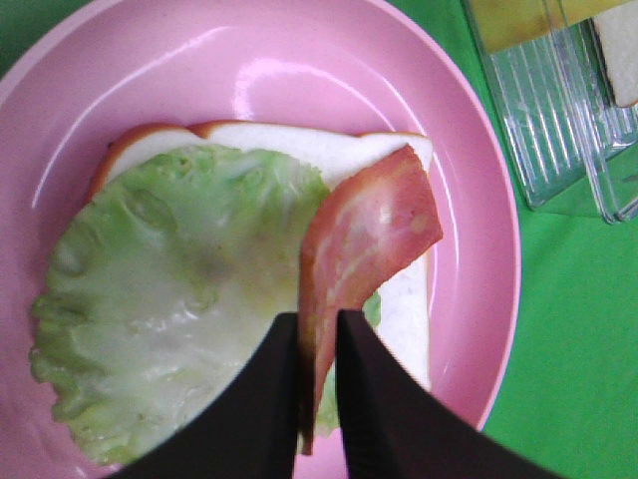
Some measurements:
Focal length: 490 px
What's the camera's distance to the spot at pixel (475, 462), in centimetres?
The depth is 6.1 cm.
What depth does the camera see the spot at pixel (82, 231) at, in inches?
The depth is 5.4 in.
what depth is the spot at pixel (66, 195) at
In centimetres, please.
Approximately 14.8 cm.
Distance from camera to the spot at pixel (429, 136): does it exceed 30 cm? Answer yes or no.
no
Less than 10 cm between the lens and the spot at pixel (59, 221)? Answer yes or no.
no
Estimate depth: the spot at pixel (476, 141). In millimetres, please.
211 mm or so.
